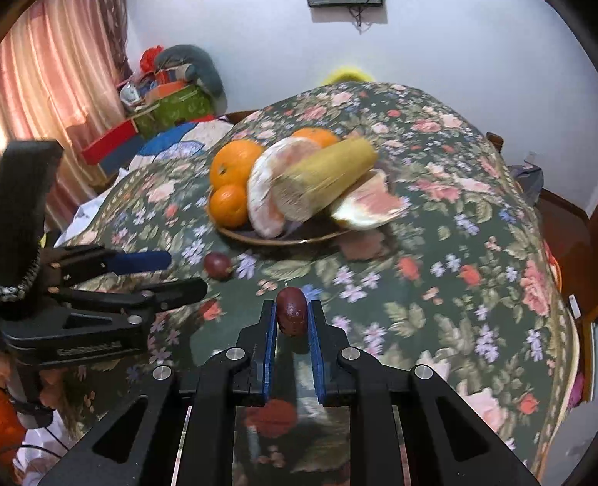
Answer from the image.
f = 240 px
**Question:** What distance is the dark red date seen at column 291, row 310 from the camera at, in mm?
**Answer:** The depth is 118 millimetres.

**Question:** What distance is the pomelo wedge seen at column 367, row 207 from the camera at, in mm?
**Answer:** The depth is 159 millimetres.

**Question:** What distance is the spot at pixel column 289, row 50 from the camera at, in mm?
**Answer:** The depth is 1066 millimetres.

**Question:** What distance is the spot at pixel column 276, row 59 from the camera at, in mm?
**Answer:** The depth is 1131 millimetres.

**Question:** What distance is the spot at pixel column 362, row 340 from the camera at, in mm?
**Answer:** The depth is 132 millimetres.

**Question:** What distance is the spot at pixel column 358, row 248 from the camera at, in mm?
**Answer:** The depth is 183 millimetres.

